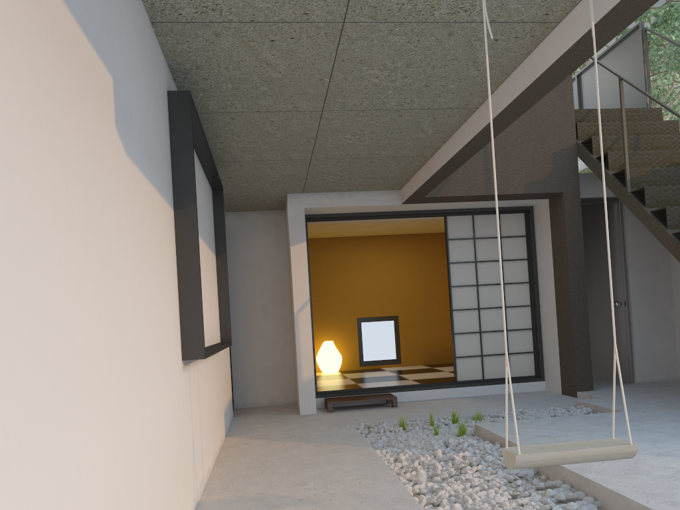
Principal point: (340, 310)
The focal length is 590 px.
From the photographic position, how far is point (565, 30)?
8.58 ft

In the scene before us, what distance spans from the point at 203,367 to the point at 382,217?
3.35 metres

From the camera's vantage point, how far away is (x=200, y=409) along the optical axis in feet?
10.9

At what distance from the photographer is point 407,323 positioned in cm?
914

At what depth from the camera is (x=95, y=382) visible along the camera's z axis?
140 centimetres

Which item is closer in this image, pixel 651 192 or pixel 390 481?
pixel 390 481

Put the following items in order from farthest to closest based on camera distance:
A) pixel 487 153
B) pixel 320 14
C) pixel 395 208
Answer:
pixel 395 208
pixel 487 153
pixel 320 14

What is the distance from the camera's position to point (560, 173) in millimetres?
5814

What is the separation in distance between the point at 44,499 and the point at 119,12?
1552 mm

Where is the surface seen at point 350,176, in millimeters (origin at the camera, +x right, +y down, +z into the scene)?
(98, -1200, 5270)

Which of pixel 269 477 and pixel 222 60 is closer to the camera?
pixel 222 60

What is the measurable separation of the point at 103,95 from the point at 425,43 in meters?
1.70

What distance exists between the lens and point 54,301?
1.16 meters

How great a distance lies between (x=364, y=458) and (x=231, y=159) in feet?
8.00

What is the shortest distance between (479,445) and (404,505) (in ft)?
4.27

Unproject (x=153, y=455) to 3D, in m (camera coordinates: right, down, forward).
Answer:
(-0.64, 0.50, 2.01)

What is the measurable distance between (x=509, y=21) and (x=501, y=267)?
4.08ft

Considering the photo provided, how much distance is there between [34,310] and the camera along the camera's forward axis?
107 cm

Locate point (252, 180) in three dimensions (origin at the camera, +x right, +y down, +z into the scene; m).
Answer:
(-0.78, -1.15, 5.20)

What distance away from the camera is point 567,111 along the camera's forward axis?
5.84 m

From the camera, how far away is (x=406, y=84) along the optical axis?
3.25 meters

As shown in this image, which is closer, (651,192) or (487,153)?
(651,192)

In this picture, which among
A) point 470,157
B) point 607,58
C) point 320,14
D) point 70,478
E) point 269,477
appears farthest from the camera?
point 607,58
